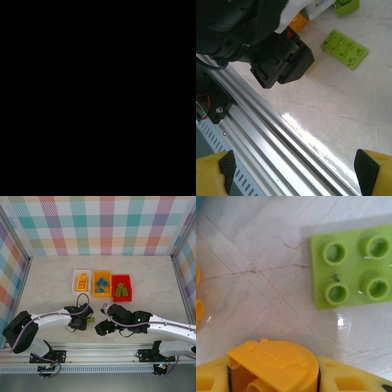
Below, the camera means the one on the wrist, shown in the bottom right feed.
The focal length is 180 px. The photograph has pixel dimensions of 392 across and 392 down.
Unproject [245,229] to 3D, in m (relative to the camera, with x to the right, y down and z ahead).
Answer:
(-0.021, -0.028, 0.078)

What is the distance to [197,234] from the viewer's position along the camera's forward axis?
3.00 inches

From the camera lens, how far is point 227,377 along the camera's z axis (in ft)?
0.21

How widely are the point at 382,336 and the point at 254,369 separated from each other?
68 millimetres

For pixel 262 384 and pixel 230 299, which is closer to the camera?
pixel 262 384

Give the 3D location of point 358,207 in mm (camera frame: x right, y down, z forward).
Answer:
(27, -36, 80)

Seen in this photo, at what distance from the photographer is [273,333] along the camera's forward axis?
3.58 inches

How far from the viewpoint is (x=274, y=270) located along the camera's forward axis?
0.08m

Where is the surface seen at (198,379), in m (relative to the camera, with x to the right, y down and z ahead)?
(-0.036, 0.032, 0.062)

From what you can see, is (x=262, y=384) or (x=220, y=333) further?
(x=220, y=333)

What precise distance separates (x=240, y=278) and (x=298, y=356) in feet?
0.14

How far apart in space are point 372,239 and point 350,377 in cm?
5.2

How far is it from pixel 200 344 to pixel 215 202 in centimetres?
6.9

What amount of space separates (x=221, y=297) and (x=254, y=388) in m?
0.04

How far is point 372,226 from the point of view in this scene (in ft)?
0.27

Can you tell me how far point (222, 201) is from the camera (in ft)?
0.24

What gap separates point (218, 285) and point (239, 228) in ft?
0.09

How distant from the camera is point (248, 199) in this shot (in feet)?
0.25

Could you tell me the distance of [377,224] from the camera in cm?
8.3

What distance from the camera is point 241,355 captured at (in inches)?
2.81
